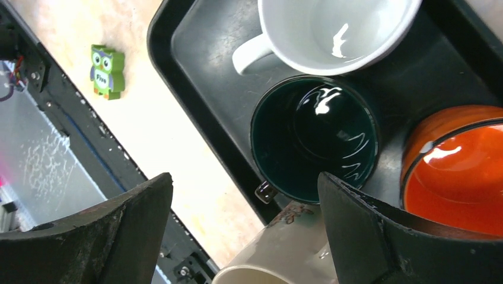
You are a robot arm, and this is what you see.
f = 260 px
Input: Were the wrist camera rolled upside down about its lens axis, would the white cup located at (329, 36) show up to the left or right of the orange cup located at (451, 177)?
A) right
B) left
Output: A) right
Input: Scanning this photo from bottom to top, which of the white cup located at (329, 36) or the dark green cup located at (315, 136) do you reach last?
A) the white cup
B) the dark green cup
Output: A) the white cup
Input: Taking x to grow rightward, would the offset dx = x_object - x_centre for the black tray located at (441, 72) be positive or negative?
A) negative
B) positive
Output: B) positive
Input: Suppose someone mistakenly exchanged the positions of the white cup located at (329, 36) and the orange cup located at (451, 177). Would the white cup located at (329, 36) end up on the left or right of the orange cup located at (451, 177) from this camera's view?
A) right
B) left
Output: A) right
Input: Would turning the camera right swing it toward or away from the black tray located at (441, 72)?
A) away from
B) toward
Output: B) toward
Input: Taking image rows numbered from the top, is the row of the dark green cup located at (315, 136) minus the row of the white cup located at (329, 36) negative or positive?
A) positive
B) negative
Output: A) positive
